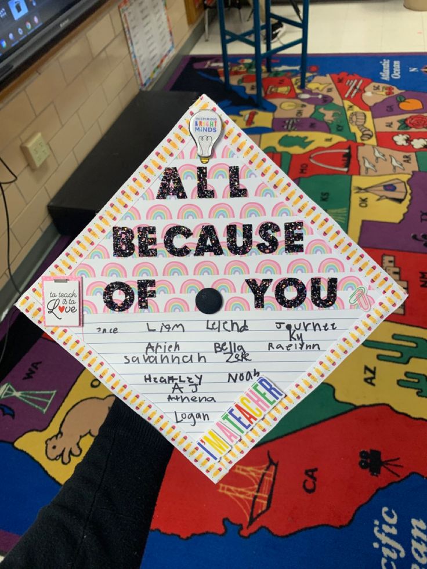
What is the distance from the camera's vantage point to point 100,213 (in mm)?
544

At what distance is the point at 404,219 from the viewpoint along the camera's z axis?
172 cm

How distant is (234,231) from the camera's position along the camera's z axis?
1.77 ft

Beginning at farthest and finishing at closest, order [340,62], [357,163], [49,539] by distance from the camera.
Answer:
[340,62]
[357,163]
[49,539]

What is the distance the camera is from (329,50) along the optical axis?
2.81m

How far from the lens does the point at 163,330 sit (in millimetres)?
579

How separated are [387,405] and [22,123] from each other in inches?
60.4

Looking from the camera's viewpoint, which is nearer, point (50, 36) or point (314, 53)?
point (50, 36)

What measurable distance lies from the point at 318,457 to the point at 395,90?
2.09 meters

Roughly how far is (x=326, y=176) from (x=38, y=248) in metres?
1.28

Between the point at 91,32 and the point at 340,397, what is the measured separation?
5.87ft

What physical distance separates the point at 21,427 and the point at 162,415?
2.94 feet

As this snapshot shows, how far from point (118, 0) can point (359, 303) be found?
5.83 feet

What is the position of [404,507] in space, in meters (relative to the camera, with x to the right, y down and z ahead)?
(0.48, 0.56, 1.08)

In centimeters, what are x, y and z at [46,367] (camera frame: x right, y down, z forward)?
(-55, 27, 143)

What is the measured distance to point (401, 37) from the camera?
2.82 metres

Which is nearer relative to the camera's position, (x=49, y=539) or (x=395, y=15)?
(x=49, y=539)

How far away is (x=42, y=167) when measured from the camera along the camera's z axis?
1.68 metres

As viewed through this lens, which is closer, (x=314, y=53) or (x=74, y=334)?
(x=74, y=334)

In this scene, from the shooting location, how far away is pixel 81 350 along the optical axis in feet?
1.92

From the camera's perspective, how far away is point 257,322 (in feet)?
1.87

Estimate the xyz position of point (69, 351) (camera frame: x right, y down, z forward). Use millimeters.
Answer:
(-197, 92, 590)

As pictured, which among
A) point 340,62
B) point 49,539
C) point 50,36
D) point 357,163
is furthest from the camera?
point 340,62
